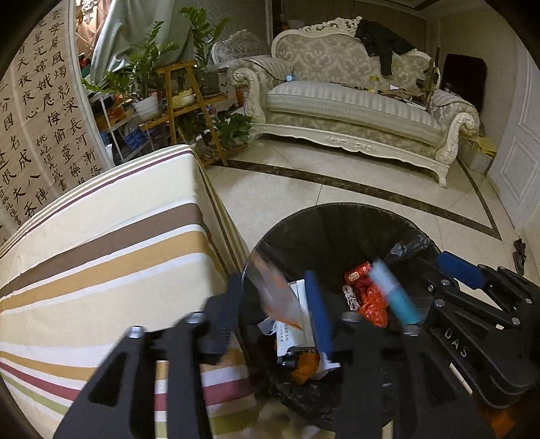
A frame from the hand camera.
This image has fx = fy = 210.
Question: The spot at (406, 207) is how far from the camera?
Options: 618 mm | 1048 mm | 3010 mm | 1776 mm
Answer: 1048 mm

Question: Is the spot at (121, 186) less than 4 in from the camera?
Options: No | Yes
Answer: No

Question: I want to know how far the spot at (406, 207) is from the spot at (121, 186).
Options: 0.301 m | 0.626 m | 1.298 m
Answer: 1.298 m

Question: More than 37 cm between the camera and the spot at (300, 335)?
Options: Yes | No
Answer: No

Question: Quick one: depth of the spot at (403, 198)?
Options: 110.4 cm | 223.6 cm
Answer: 110.4 cm

